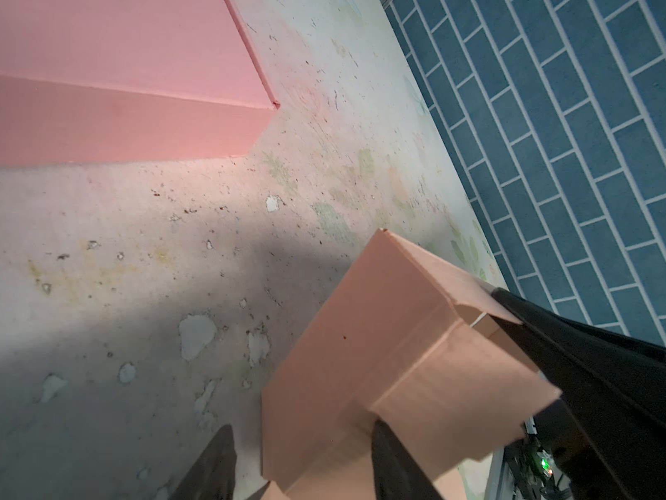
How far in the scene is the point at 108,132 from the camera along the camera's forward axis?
11.2cm

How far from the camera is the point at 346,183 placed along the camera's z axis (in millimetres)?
288

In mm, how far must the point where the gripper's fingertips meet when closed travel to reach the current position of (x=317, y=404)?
16

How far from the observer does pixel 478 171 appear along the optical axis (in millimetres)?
684

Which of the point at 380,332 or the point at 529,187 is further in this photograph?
the point at 529,187

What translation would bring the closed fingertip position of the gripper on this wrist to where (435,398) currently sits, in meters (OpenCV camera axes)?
(0.043, -0.014, 0.000)

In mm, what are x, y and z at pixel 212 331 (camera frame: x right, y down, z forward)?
(-63, 39, 136)

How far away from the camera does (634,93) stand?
544mm

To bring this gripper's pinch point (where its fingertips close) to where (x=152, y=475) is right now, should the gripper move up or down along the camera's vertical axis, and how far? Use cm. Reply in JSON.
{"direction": "down", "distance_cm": 2.5}

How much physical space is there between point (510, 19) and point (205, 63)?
69.2cm

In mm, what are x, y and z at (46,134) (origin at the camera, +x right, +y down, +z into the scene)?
(-108, -41, 97)

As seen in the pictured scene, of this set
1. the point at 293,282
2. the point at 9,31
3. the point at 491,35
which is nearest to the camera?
the point at 9,31

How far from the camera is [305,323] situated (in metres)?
0.184

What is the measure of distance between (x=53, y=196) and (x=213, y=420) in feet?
0.376

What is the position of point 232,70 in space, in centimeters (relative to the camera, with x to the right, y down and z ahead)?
(-5.5, -9.0, 15.3)

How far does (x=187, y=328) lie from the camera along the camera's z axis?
127mm

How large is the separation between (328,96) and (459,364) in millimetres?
308

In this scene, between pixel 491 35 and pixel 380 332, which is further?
pixel 491 35

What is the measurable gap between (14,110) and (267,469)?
6.07 inches

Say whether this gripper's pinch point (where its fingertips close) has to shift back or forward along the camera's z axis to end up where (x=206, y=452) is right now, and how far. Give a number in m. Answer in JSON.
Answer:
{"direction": "back", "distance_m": 0.016}

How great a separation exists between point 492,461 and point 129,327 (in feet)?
1.236

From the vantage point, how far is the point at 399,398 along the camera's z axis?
0.088 meters

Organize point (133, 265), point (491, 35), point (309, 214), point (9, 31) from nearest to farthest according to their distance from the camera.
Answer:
point (9, 31)
point (133, 265)
point (309, 214)
point (491, 35)

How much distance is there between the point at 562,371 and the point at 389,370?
0.083 meters

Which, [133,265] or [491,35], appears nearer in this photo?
[133,265]

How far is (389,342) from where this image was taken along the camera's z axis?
0.090 m

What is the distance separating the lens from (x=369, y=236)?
28.4 cm
